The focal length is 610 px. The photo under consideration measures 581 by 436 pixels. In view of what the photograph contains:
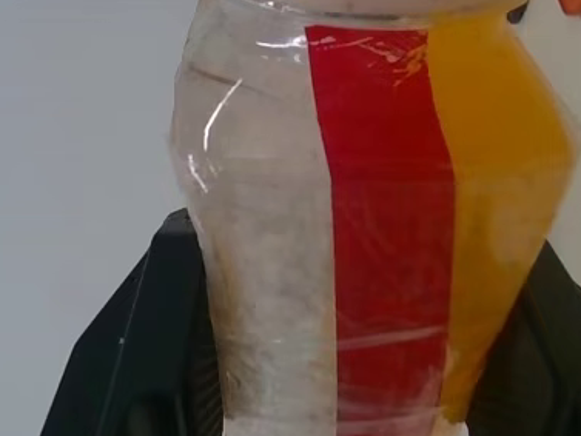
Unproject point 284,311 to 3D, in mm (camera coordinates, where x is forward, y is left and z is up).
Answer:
(66, 1, -10)

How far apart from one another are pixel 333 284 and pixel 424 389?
19mm

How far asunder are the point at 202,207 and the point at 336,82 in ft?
0.064

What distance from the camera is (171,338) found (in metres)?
0.064

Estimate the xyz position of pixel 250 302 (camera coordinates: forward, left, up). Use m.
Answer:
(0.067, 0.004, -0.009)

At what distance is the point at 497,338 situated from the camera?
0.071 metres

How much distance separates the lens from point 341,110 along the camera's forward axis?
0.195ft

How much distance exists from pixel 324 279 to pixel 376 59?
2.3cm

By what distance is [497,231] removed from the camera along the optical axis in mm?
62

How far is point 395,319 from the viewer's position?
0.065 metres

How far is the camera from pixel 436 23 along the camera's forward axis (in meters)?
0.060

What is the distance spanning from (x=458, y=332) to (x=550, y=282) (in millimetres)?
12

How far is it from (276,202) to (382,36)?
0.065ft

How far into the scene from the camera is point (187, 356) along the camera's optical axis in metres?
0.063

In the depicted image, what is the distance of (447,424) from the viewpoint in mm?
79

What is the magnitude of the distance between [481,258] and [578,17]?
0.458 m

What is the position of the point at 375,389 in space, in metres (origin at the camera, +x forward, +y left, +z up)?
(0.071, -0.010, -0.019)

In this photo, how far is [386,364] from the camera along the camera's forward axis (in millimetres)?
68
